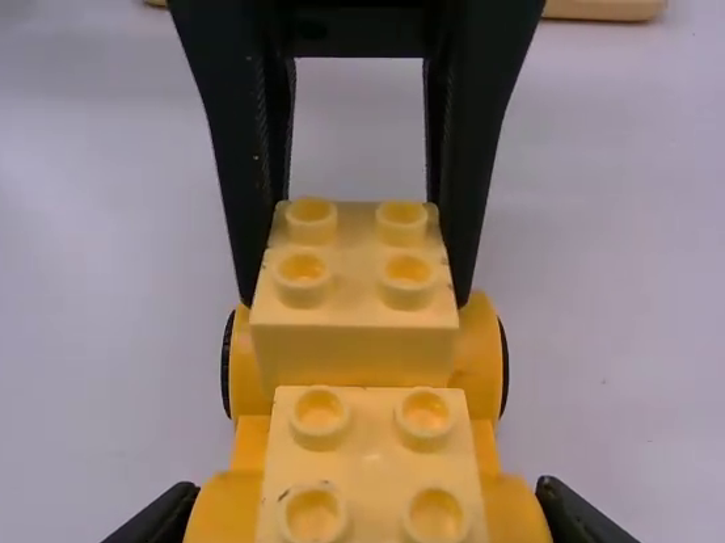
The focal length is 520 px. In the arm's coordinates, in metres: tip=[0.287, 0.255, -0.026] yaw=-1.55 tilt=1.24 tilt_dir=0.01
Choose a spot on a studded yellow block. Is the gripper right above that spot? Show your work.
Studded yellow block: at (357, 346)
Spot straight below the gripper: (364, 509)
Offset right in the image ≈ -0.003 m
Offset up in the image ≈ 0.015 m
Image right, in the arm's axes = (cos(yaw), sin(yaw)) = (cos(-1.55), sin(-1.55)) = (0.021, -1.000)
Image up, in the arm's axes = (-sin(yaw), cos(yaw)) = (1.000, 0.021)
Move = offset right * image right + offset up * image up = -0.003 * (0.021, -1.000) + 0.015 * (1.000, 0.021) = (0.015, 0.003) m
Target = tip + move = (0.287, 0.255) + (0.015, 0.003) = (0.302, 0.258) m
Distance to move = sqrt(0.015^2 + 0.003^2) = 0.015 m
Lined up (within 0.02 m)? 0.015 < 0.02, so yes
